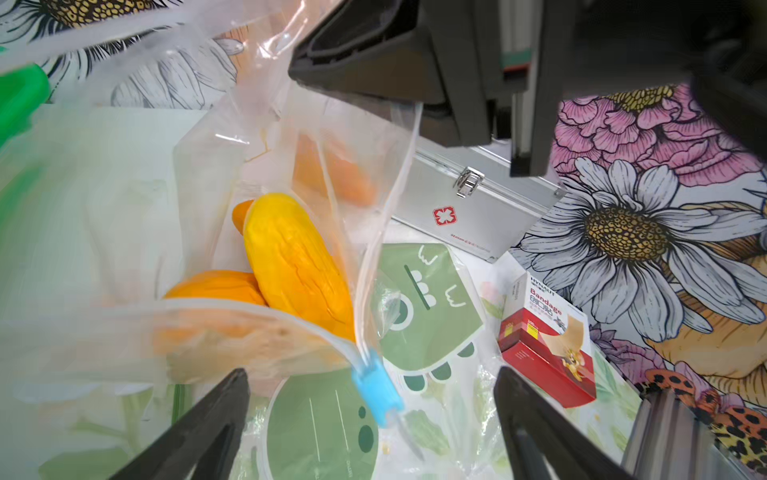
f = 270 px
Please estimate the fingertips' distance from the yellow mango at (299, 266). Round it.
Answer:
About 4in
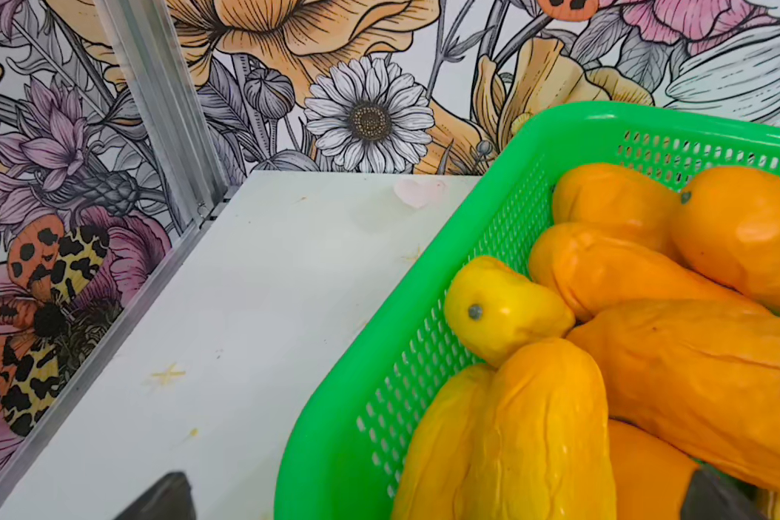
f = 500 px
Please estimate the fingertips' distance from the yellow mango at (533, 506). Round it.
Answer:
About 4in
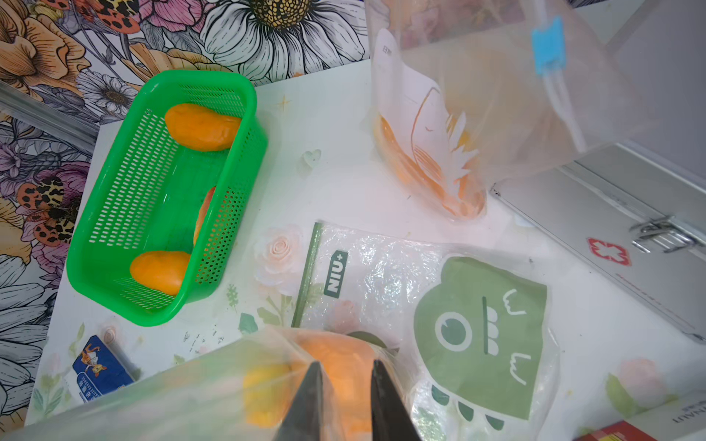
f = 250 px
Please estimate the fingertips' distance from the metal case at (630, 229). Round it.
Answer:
About 11in
